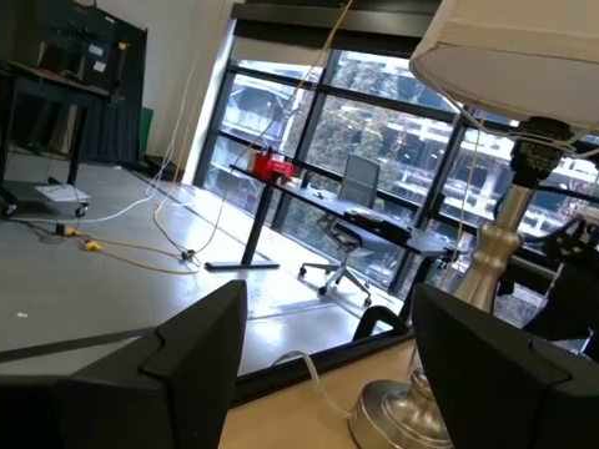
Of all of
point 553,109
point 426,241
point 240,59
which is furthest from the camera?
point 240,59

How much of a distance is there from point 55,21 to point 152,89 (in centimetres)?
184.6

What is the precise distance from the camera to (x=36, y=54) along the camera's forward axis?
2.72 meters

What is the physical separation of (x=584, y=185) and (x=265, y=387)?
3445mm

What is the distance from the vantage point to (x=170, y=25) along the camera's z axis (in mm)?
4397

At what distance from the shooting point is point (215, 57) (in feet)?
15.63

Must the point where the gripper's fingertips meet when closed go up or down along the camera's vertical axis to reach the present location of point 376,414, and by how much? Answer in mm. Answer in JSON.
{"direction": "down", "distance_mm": 174}

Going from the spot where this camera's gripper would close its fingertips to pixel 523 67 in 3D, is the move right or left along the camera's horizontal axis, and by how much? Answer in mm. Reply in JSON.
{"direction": "right", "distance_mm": 144}

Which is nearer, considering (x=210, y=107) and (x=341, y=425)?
(x=341, y=425)

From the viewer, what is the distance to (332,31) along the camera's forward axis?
152.18 inches

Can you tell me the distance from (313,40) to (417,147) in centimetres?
160.5

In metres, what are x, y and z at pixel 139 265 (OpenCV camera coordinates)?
(-1.052, 0.265, 2.618)

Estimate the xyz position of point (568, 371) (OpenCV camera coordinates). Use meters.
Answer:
(0.041, 0.022, 0.061)

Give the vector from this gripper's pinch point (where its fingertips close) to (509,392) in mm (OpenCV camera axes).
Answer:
(26, 7, -44)

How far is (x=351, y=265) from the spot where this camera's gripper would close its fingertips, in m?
3.67

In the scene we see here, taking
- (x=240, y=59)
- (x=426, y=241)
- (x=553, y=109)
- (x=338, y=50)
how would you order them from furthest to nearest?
1. (x=240, y=59)
2. (x=338, y=50)
3. (x=426, y=241)
4. (x=553, y=109)

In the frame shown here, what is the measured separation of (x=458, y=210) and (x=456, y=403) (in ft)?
11.82

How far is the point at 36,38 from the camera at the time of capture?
8.817 feet

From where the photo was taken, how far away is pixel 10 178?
10.264 feet

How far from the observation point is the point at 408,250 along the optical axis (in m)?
2.06

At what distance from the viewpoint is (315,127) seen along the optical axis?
4300mm

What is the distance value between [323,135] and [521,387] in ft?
14.08

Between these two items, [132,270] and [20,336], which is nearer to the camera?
[20,336]

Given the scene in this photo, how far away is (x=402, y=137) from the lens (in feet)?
12.32

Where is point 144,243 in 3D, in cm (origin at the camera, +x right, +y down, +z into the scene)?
(-115.2, 14.3, 296.4)

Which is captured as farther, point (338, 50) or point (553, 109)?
point (338, 50)

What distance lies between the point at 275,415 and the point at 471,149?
3459mm
